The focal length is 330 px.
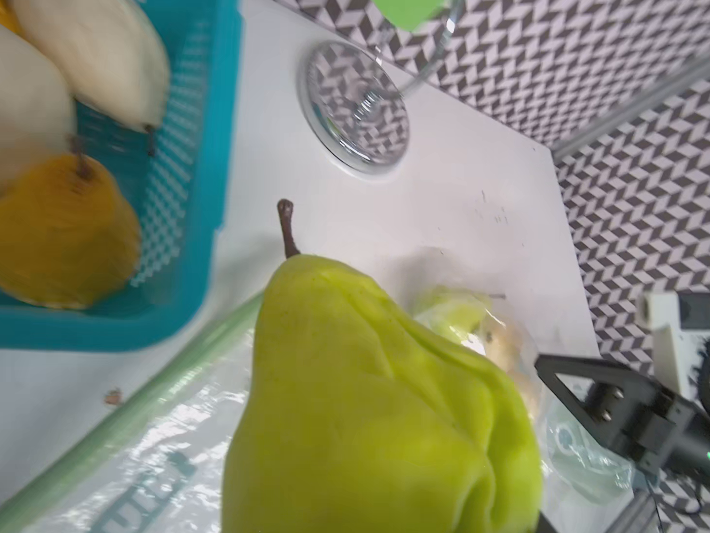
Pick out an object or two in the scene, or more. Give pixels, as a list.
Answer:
- green pear [370,423]

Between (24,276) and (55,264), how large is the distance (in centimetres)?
1.6

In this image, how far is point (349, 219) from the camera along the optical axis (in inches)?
15.15

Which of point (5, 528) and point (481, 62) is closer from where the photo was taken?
point (5, 528)

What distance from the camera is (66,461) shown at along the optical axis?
196 mm

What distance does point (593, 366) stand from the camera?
0.27 meters

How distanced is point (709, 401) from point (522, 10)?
0.48 m

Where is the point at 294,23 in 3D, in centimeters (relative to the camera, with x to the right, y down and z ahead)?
(-7.4, -27.9, 41.7)

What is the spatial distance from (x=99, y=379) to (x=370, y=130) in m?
0.36

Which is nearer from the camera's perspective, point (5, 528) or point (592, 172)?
point (5, 528)

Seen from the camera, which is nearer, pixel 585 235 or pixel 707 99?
pixel 707 99

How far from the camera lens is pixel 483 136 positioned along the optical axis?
638 mm

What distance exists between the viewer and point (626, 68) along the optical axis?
0.59m

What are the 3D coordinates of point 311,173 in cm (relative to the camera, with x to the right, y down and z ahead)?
(-4.7, -9.6, 37.1)

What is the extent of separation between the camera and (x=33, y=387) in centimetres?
19.9

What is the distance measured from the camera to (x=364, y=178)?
0.42 meters

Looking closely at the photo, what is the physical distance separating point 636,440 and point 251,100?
0.45 meters

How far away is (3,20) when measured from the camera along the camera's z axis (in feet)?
0.63
